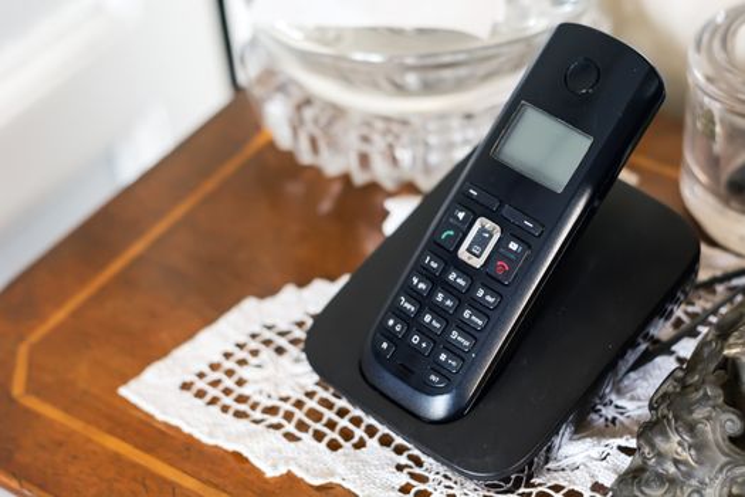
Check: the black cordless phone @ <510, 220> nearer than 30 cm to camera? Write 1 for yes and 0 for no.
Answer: 0
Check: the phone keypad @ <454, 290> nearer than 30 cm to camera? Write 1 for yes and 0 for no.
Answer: 0
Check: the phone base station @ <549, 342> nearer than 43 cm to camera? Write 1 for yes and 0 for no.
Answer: 0
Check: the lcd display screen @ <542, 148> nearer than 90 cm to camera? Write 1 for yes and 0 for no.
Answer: 1
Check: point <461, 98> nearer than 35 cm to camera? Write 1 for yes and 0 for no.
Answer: 0
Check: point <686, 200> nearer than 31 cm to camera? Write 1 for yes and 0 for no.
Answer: 0
